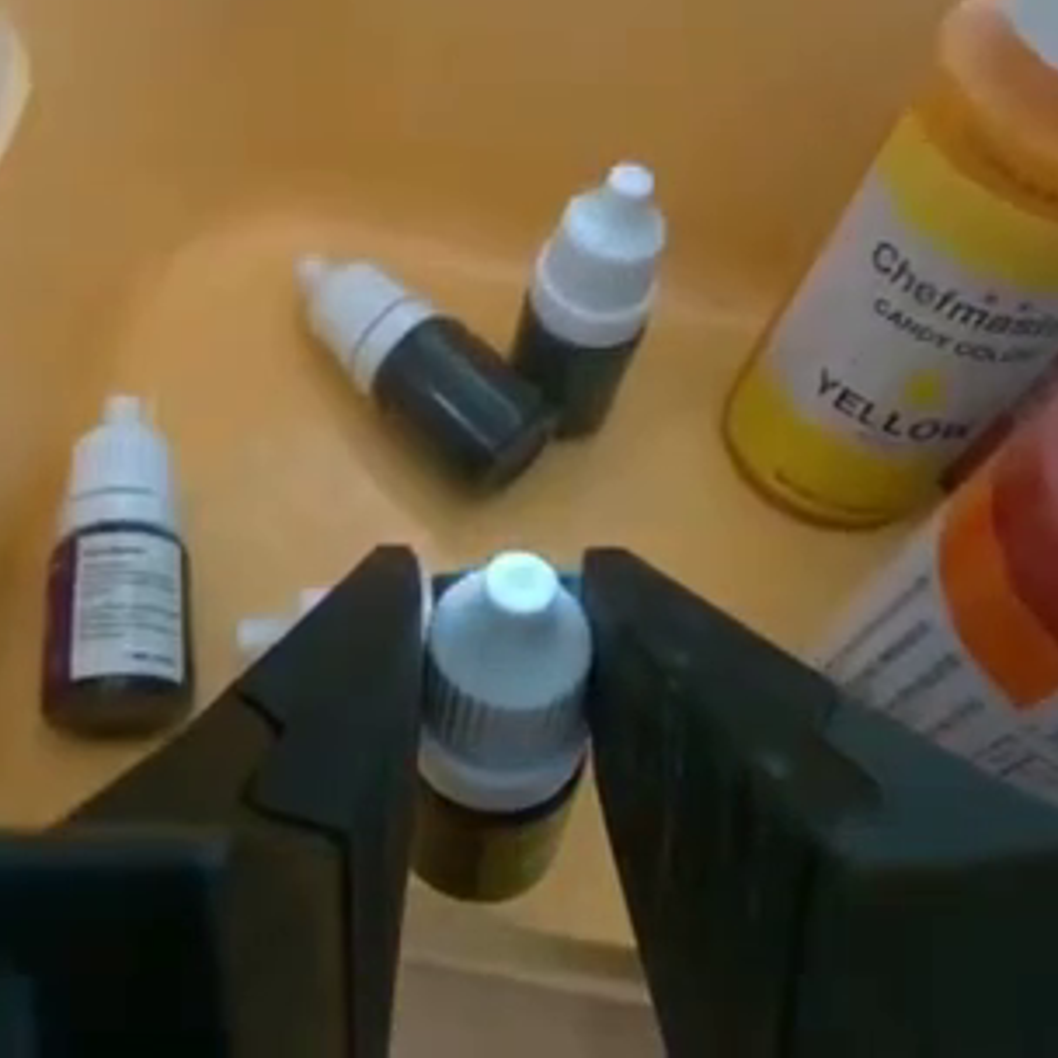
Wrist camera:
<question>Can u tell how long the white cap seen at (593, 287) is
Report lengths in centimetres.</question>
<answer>2.5 centimeters</answer>
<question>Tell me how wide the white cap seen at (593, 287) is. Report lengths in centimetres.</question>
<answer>1.5 centimeters</answer>
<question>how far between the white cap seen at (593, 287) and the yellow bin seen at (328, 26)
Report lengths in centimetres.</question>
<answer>6.0 centimeters</answer>
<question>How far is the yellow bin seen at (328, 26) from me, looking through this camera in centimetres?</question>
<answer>17.6 centimeters</answer>
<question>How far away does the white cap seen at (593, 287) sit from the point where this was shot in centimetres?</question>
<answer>15.8 centimeters</answer>
